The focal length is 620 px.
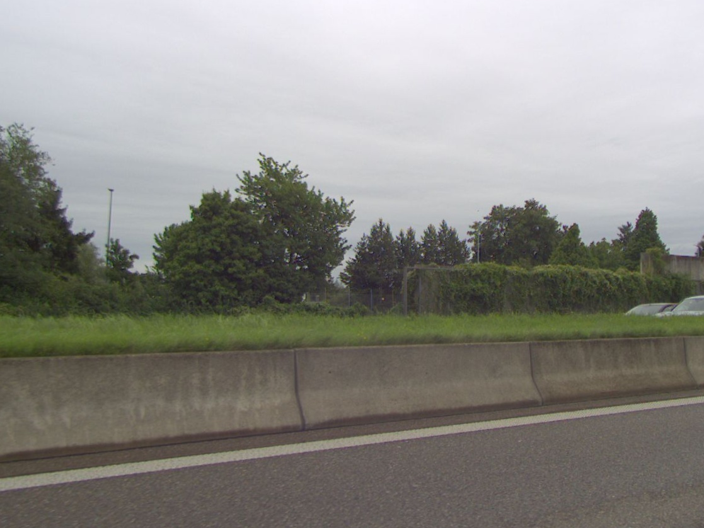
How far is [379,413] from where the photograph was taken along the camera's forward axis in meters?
6.95

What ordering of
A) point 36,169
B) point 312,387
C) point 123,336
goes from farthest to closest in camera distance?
point 36,169, point 312,387, point 123,336

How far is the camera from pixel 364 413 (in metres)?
6.81

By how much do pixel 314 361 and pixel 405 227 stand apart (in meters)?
59.7

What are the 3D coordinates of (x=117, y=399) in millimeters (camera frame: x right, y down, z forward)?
(-2173, 1214, 5732)

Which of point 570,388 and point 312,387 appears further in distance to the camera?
point 570,388

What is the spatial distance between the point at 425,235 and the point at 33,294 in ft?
136

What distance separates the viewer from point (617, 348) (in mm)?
9349

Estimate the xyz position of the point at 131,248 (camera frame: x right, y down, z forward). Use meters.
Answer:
(-13.86, -0.91, 39.25)

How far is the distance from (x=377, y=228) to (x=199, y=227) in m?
27.3

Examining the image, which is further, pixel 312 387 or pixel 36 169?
pixel 36 169

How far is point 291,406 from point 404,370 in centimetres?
155

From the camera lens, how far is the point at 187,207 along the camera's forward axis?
39.0 meters

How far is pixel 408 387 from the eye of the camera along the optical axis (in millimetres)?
7343

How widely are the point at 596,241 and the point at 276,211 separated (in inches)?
1847

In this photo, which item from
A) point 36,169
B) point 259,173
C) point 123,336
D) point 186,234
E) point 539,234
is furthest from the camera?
point 539,234

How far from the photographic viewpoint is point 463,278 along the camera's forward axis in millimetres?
44936

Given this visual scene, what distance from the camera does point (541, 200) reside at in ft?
243

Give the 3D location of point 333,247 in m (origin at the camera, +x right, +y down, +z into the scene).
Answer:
(-1.32, -1.10, 44.59)

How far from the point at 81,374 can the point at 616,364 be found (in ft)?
24.4

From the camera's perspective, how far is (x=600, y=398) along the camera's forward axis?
8541 mm

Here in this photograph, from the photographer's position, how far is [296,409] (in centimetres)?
652

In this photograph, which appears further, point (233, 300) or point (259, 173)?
point (259, 173)
